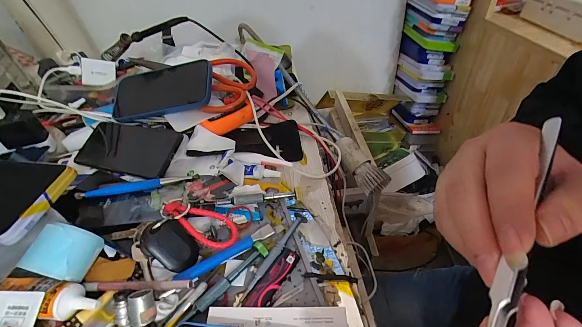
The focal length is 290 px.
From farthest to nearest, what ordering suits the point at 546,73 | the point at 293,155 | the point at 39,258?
the point at 546,73, the point at 293,155, the point at 39,258

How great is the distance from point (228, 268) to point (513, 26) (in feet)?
2.87

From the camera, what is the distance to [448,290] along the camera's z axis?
471mm

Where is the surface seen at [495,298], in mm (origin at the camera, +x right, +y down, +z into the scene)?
(95, 63, 133)

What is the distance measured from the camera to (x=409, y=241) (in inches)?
40.83

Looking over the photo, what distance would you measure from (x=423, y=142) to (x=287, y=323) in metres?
0.96

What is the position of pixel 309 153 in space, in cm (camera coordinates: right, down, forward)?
(2.8, -1.5, 43.2)

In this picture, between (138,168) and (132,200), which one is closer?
(132,200)

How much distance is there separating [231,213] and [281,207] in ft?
0.20

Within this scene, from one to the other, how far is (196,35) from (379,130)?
681mm

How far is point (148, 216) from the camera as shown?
0.32 meters

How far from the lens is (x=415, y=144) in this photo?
3.406 feet

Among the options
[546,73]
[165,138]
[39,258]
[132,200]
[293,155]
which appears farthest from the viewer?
[546,73]

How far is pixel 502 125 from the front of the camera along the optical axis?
19.4 centimetres

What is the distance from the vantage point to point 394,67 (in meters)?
1.10

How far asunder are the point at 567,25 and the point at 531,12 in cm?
10.7

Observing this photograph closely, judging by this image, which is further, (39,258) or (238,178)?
(238,178)

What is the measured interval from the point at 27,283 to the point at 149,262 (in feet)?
0.36

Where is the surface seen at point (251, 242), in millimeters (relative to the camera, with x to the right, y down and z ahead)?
(-42, 84, 303)

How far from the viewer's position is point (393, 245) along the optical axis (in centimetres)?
104.7

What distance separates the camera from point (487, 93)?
79.2cm

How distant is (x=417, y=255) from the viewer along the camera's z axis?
105.5 centimetres

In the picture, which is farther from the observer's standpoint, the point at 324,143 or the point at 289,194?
the point at 324,143
